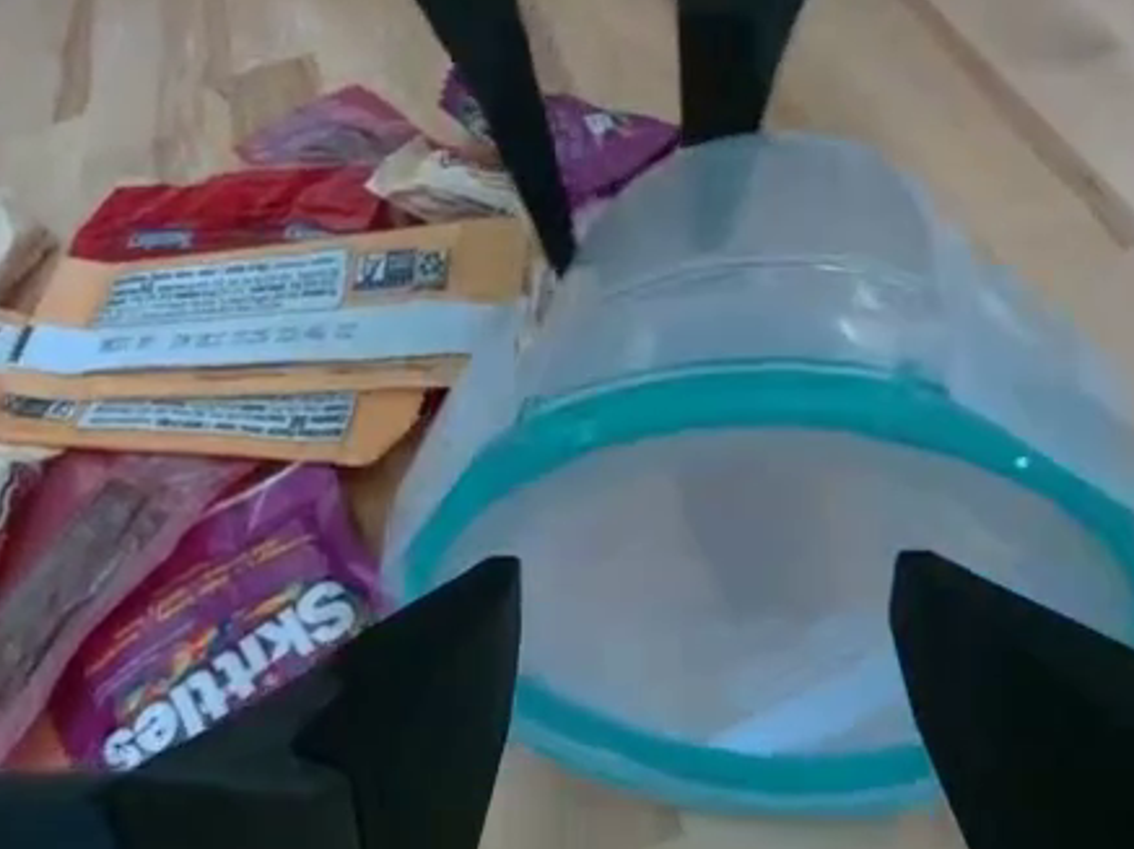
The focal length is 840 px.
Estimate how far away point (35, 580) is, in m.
0.202
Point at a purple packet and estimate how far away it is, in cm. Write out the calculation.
Location: (255, 601)
Opposite edges: (50, 713), (354, 533)
Apparent size = √((354 - 50)² + (713 - 533)²) = 353 px
Actual size ≈ 7.7 cm
Depth = focal length · actual size / apparent size = 840 · 7.7 / 353 = 18.3 cm
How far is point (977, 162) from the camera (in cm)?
25.6
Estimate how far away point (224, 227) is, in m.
0.261
